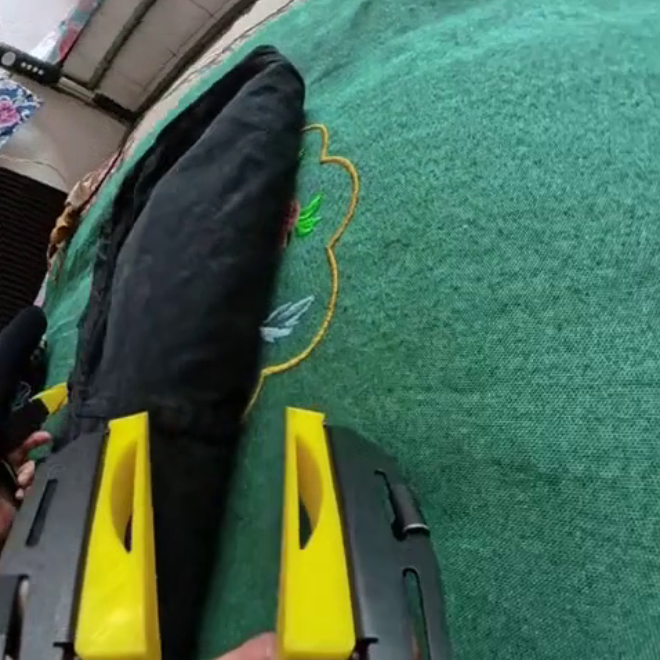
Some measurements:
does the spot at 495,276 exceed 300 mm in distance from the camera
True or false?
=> False
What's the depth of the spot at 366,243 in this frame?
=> 224 mm
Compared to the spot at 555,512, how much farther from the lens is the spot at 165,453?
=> 82 mm
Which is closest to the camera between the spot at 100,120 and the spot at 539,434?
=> The spot at 539,434
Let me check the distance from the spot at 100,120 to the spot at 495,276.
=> 1980 mm
